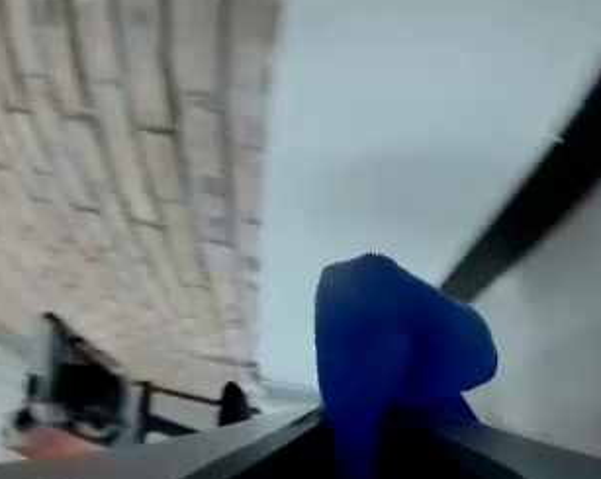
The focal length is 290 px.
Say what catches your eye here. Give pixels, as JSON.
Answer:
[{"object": "cloth", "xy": [396, 339]}]

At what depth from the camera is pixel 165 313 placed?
0.681 meters

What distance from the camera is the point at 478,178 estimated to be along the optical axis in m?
0.292

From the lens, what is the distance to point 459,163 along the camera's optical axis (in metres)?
0.286

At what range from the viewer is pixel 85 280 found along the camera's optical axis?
2.022 ft

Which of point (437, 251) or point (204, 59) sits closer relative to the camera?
point (204, 59)

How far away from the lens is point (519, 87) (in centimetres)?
21.2

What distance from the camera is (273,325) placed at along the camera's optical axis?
0.625 m

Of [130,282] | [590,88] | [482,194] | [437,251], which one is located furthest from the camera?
[130,282]

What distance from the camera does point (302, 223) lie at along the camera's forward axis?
40.2 cm

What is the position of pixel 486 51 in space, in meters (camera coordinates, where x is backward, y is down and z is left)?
(-0.202, -0.167, -0.151)

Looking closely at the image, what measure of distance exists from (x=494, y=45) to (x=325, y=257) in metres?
0.332

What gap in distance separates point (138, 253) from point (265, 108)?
364 millimetres

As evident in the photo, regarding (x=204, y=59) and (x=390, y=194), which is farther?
(x=390, y=194)

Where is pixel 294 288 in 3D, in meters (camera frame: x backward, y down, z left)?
(-0.512, 0.084, 0.011)

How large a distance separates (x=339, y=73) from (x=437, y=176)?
152 millimetres

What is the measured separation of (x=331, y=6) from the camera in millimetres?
213

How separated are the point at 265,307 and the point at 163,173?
0.310m
